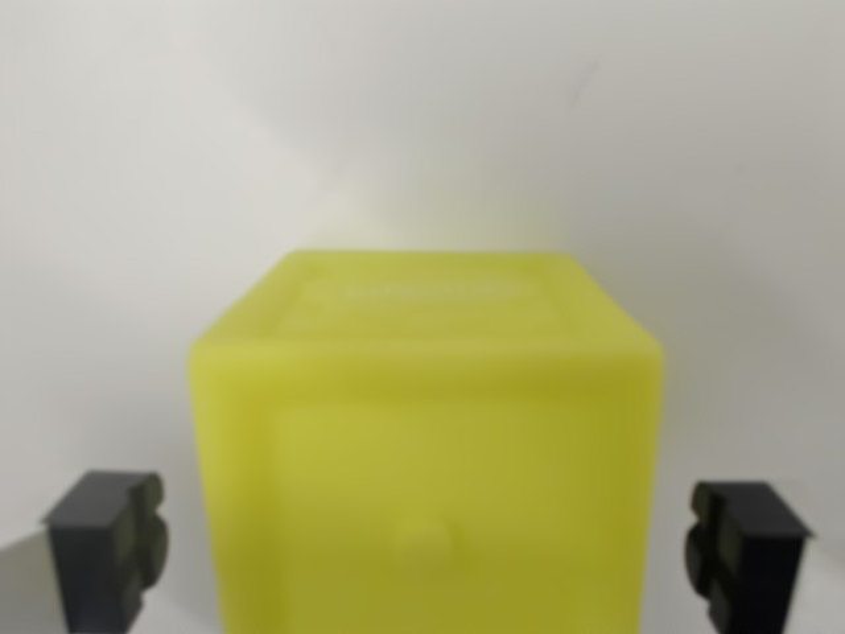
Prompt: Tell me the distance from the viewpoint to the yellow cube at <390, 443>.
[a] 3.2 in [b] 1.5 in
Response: a

